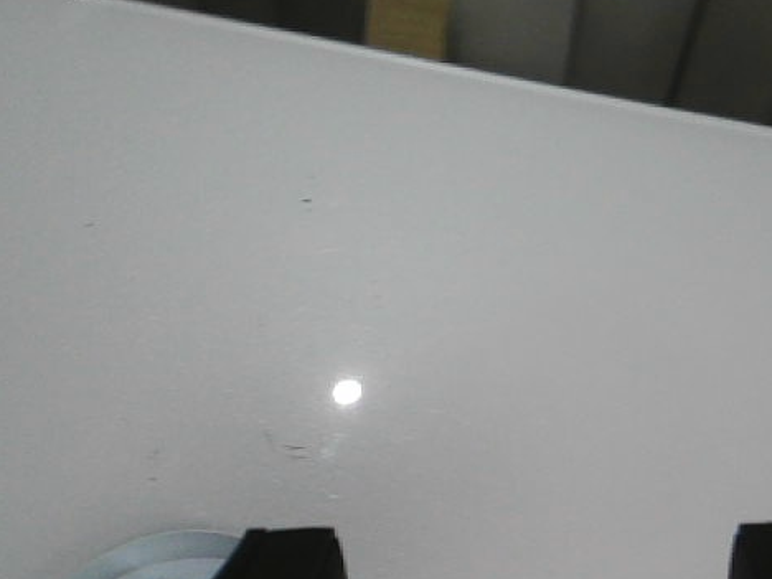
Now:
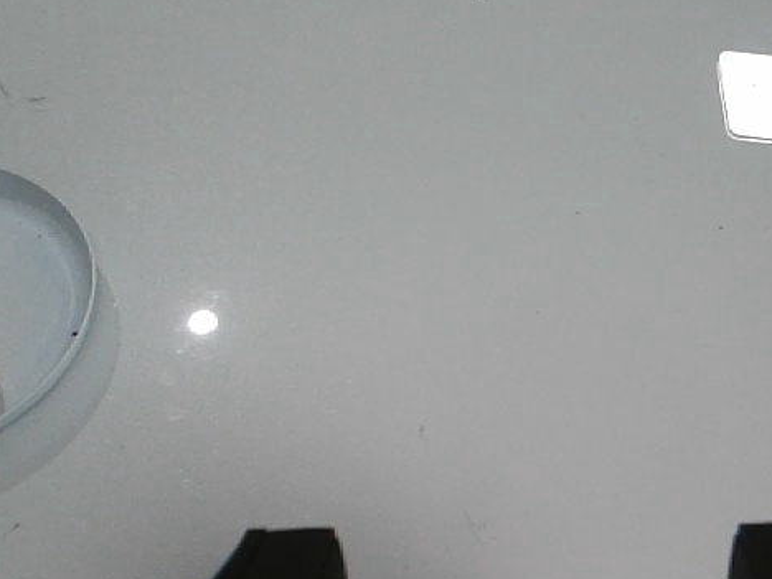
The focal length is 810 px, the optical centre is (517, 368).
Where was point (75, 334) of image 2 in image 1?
out of view
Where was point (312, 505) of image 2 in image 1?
out of view
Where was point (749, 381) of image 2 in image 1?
out of view
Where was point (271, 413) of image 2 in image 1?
out of view
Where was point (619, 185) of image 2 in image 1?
out of view
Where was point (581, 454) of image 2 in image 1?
out of view
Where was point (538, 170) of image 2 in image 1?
hidden
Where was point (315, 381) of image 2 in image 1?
out of view
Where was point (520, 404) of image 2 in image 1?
out of view
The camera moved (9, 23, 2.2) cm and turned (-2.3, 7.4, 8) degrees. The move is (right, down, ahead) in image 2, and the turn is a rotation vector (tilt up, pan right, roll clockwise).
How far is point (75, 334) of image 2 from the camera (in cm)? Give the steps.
Match in image 1: out of view, so can't triangulate
Depth ≈ 44.1 cm
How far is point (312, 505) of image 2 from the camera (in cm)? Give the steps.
Match in image 1: out of view, so can't triangulate
Depth ≈ 41.8 cm
